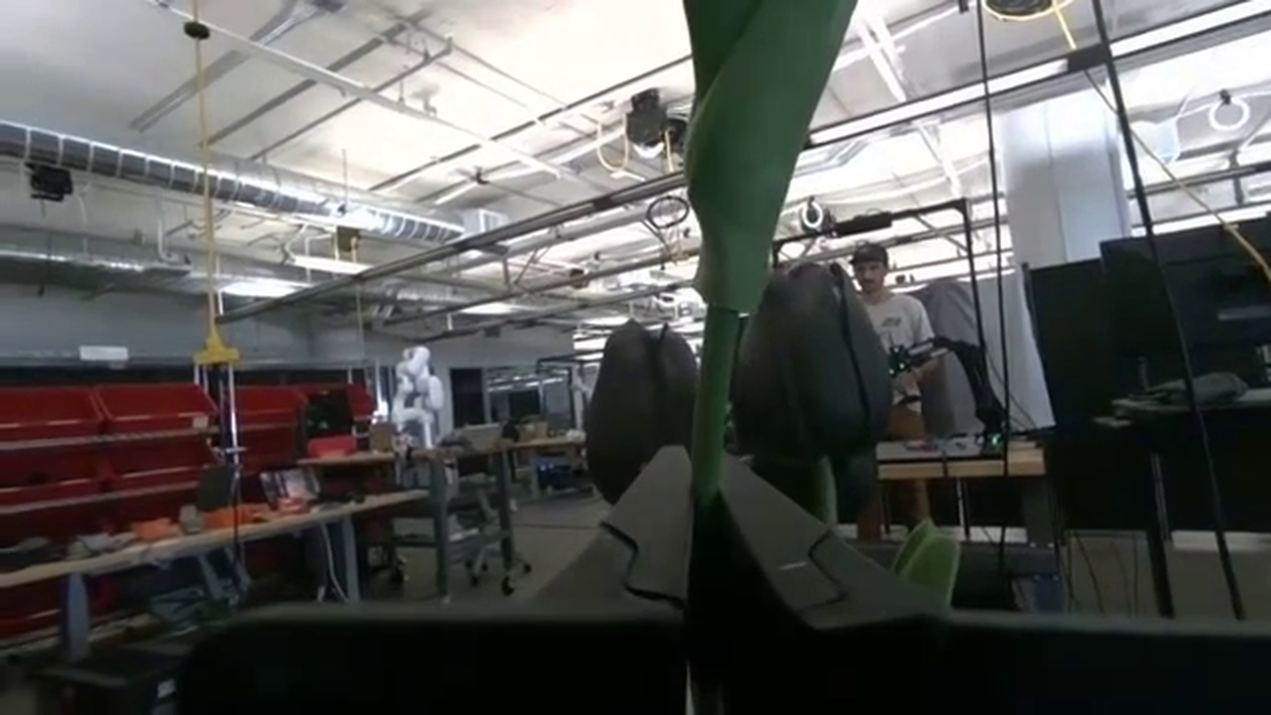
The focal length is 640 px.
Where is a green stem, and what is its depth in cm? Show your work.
Location: (721, 318)
Edge pixels: (701, 513), (724, 308)
Apparent size = sqrt((724 - 701)**2 + (513 - 308)**2) = 206 px
True size ~ 2.8 cm
Depth = focal length * true size / apparent size = 640 * 2.8 / 206 = 8.7 cm
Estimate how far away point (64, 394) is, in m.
3.38
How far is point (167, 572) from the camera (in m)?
2.99
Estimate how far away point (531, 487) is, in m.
6.29
